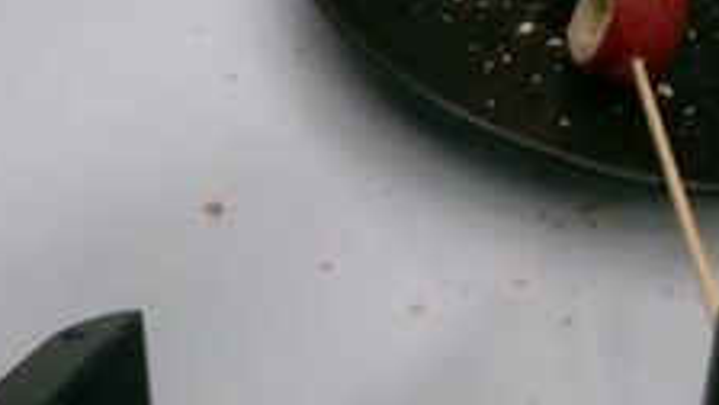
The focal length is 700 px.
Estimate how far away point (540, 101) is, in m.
0.18
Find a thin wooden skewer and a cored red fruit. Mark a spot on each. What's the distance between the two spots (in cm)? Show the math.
Thin wooden skewer: pixel (640, 65), depth: about 17.9 cm
Cored red fruit: pixel (630, 14), depth: about 17.6 cm
Gap in the image plane: about 1.3 cm
Depth gap = 17.9 - 17.6 = 0.3 cm
Distance = sqrt(gap in the image plane^2 + depth gap^2) = sqrt(1.3^2 + 0.3^2) = 1.3 cm
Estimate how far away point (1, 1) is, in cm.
20.8
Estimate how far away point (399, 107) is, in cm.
19.7
